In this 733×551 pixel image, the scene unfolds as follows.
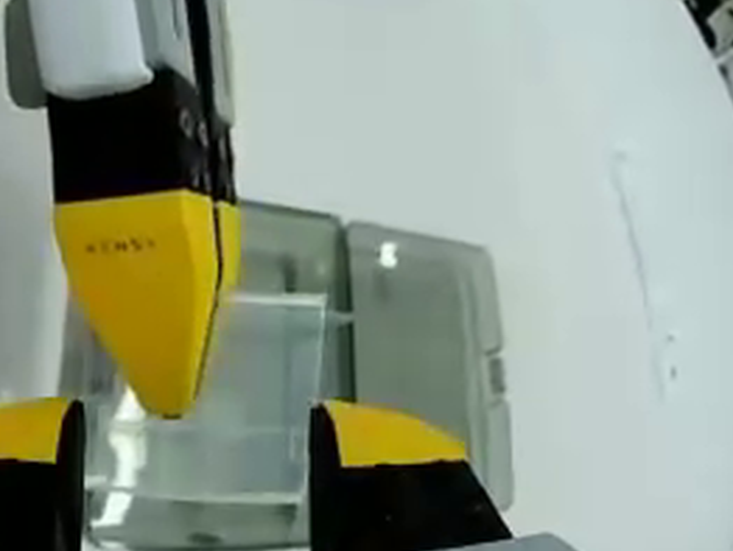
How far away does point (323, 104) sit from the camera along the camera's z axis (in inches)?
15.06

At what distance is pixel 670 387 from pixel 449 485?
52.8 centimetres

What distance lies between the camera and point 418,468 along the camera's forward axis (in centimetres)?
9.2

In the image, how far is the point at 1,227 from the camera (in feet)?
0.800

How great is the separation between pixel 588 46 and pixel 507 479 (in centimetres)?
54.1

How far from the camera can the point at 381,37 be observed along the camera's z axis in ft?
1.452

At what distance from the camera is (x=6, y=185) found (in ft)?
0.820

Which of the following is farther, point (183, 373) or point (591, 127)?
point (591, 127)

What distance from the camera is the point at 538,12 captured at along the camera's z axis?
61.8 centimetres

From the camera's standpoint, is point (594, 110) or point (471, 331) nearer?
point (471, 331)

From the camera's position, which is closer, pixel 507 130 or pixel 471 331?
pixel 471 331

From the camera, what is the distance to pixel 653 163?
0.645m

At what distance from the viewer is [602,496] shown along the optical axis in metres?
0.425

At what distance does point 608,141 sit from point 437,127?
263 mm

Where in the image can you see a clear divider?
(278,348)

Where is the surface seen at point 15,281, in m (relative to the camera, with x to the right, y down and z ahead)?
(-0.161, 0.008, 0.242)

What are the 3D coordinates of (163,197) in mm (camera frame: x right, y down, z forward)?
(-35, -13, 99)

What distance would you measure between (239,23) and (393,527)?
361mm
